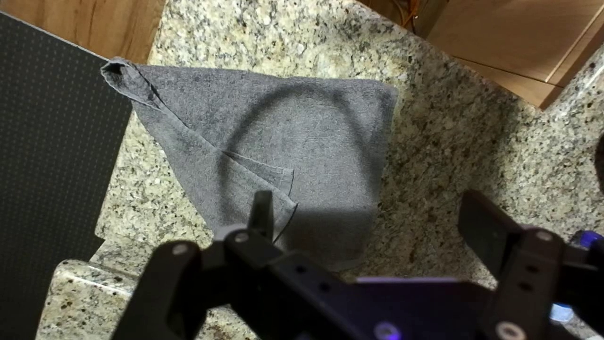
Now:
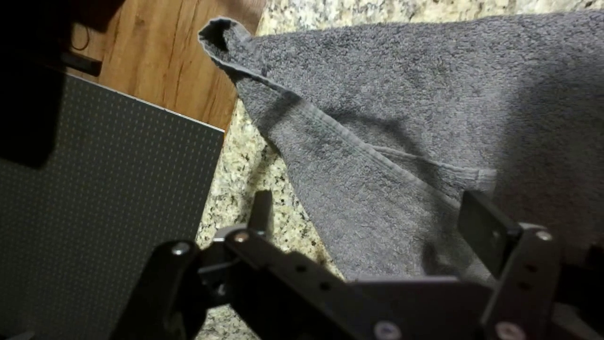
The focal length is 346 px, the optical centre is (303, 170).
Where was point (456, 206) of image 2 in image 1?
[270, 187]
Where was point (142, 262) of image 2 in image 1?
[58, 192]
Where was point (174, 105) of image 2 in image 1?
[87, 43]
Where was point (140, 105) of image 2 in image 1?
[50, 39]
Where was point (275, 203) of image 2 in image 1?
[163, 175]
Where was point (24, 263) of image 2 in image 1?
out of view
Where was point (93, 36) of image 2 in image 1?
out of view
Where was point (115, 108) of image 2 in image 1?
[20, 39]
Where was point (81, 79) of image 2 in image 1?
out of view
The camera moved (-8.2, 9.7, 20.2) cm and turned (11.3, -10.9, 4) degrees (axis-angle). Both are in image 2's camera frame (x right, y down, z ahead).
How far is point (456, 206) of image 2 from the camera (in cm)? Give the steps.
Same point in image 1: (270, 187)
Lens distortion: small
Without the rotation = (270, 187) rotated by (-11.3, 10.9, -4) degrees = (340, 257)
Parallax in x = 340 − 456 = -116 px
Pixels from centre = 340 − 303 = 37 px
Depth = (focal length × move right − pixels from centre × move ahead) / parallax = (346 × (-8.2) − 37 × 20.2) / (-116) = (-2837.2 − 747.4) / (-116) = -3584.6 / (-116) = 30.9 cm
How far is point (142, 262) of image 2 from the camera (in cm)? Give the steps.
Same point in image 1: (58, 192)
Lens distortion: small
Without the rotation = (58, 192) rotated by (-11.3, 10.9, -4) degrees = (144, 270)
Parallax in y = 270 − 262 = 8 px, too small to triangulate
Depth by eye ≈ 149.0 cm
